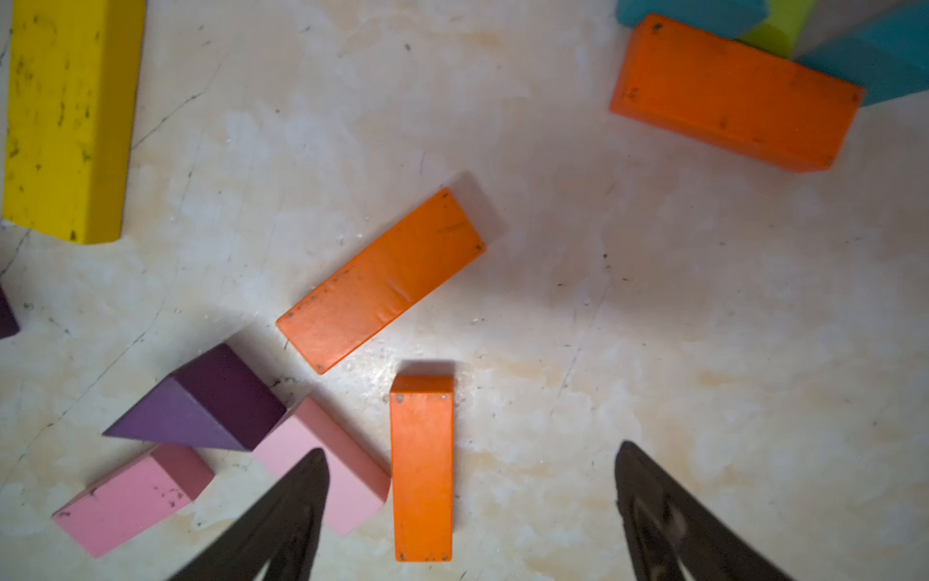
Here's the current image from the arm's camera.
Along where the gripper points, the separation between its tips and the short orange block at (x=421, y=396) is 0.05 metres.
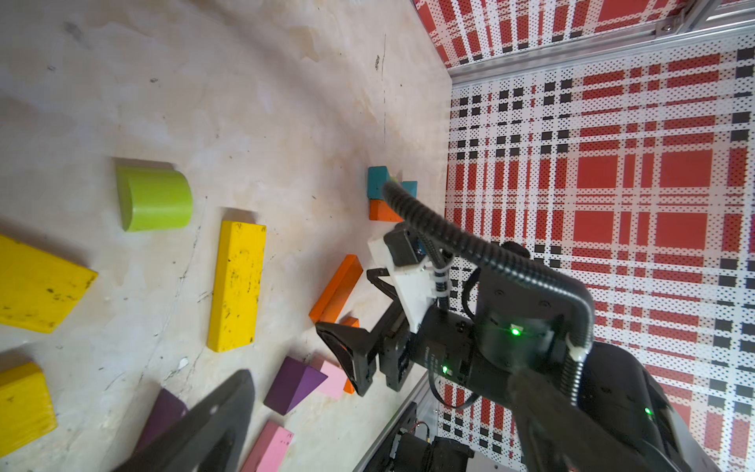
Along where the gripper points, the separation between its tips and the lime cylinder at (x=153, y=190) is 0.08 metres.
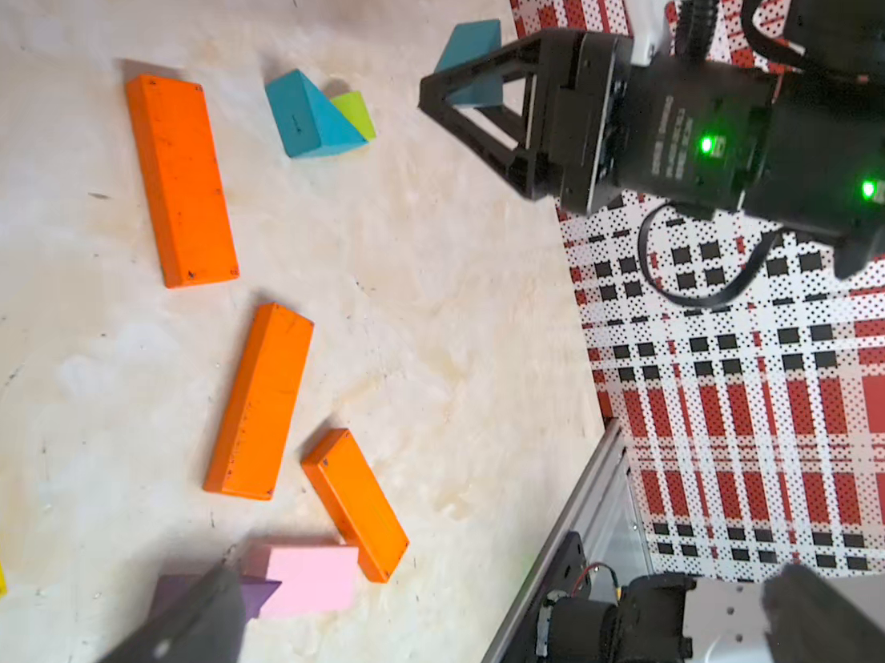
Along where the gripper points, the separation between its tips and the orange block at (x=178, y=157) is 0.18 metres.
